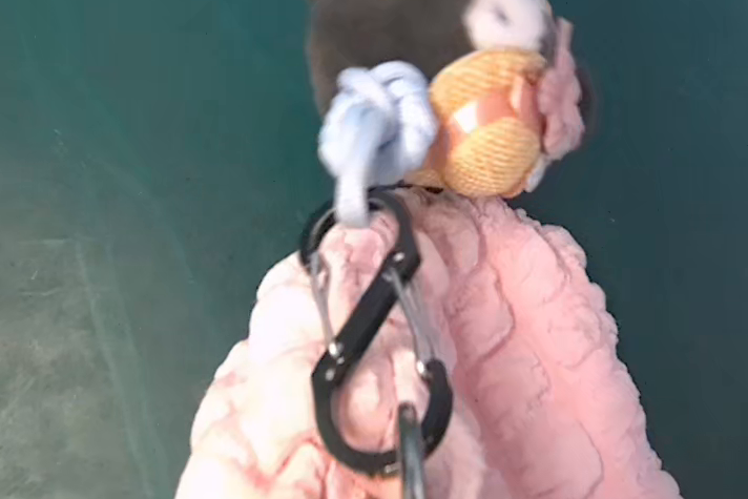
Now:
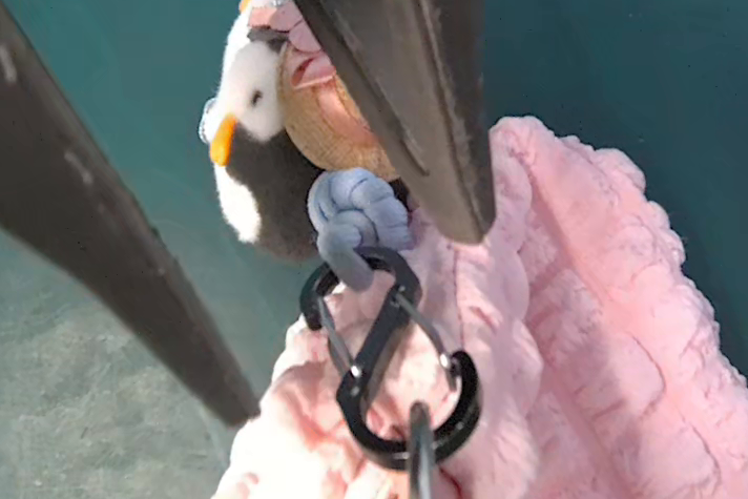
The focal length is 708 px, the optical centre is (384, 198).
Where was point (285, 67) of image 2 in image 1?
moved
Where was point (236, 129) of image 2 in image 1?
moved
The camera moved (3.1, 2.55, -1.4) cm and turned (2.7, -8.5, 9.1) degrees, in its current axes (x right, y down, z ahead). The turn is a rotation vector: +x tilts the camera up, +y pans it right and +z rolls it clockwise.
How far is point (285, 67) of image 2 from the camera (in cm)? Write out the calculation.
Same point in image 1: it moved, so can't triangulate
Depth ≈ 15.6 cm
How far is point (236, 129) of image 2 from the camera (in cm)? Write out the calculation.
Same point in image 1: it moved, so can't triangulate
Depth ≈ 15.9 cm
